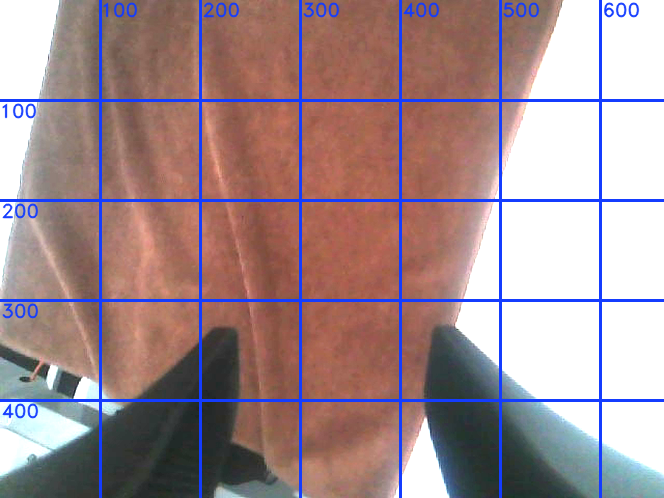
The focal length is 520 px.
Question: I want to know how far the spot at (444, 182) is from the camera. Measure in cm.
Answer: Approx. 30.9 cm.

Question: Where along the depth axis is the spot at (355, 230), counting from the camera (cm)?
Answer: Approx. 31.8 cm.

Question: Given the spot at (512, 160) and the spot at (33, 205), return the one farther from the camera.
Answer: The spot at (33, 205).

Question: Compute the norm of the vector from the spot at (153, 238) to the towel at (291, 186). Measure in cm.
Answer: Approx. 9.9 cm.

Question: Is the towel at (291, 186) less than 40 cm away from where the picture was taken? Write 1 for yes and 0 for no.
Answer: 1

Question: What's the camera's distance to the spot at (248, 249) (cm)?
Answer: Approx. 33.0 cm.

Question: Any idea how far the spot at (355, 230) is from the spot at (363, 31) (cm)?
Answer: Approx. 12.2 cm.

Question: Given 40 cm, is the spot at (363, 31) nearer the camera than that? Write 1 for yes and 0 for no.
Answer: 1

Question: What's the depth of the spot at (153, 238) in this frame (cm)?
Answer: Approx. 34.2 cm.

